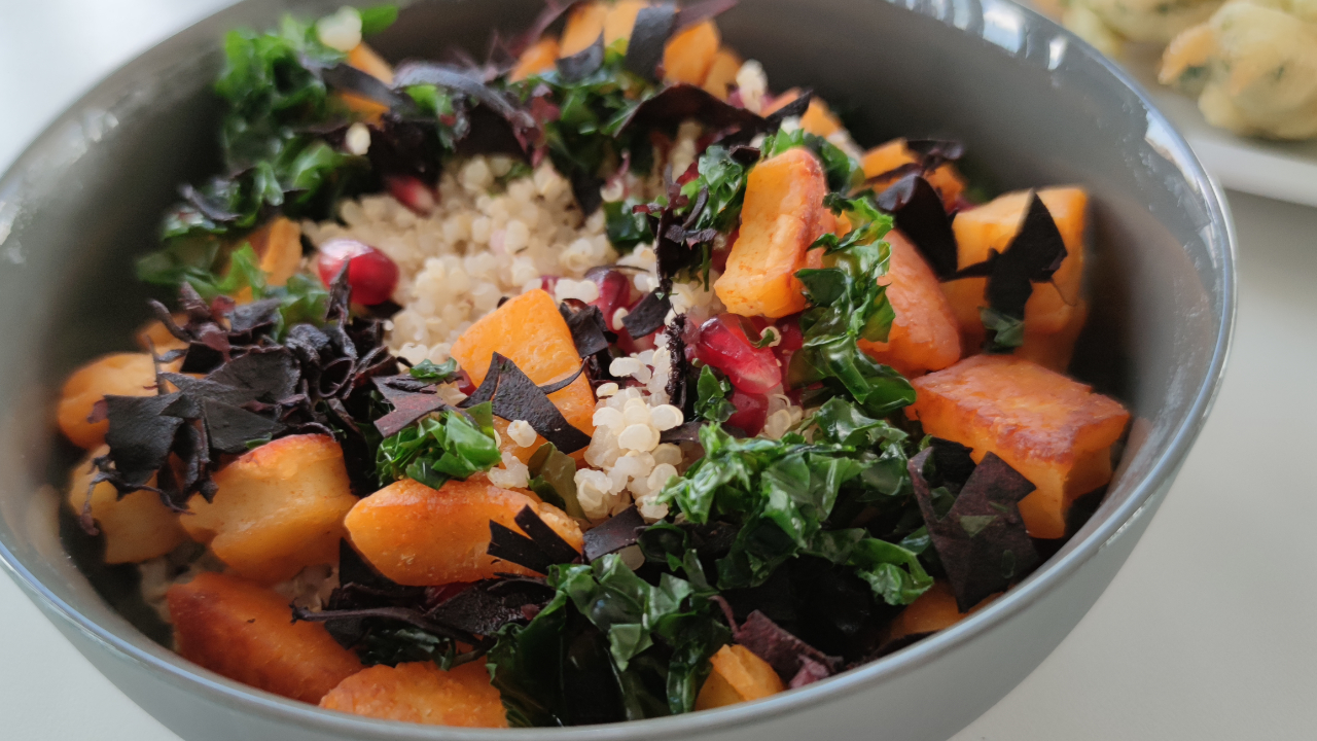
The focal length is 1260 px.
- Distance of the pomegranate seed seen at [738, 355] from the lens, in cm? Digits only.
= 15.5
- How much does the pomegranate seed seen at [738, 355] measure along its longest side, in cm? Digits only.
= 1.2
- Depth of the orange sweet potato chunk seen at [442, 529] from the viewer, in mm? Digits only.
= 144
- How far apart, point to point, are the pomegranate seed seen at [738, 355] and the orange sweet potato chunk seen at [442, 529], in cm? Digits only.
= 4.1
